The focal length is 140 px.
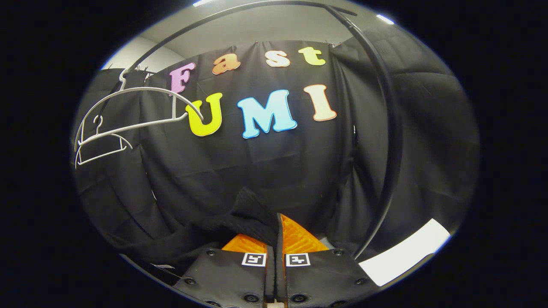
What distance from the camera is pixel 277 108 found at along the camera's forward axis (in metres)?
0.834

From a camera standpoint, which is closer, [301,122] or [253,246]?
[253,246]

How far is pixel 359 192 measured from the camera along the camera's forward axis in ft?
2.667

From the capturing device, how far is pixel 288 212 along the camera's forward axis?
2.960ft

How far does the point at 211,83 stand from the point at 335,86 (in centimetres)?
92.7

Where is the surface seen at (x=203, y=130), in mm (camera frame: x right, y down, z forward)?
(-491, -206, 823)

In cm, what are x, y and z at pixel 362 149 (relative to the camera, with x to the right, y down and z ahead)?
(54.8, -5.0, 73.9)

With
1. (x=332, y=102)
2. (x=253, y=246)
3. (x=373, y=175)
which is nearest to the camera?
(x=253, y=246)

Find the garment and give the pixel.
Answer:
(239, 218)

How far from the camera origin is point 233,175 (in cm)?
85.3

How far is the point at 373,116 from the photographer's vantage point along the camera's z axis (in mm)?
646

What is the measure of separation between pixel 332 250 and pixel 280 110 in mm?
874

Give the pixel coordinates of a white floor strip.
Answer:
(402, 252)

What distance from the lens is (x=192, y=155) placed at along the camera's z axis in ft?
2.713

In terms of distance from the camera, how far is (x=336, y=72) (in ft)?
2.608

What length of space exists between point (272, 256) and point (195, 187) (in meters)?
0.982

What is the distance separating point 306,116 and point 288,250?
875mm

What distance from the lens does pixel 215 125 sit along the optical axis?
2.717ft

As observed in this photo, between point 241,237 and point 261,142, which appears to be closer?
point 241,237
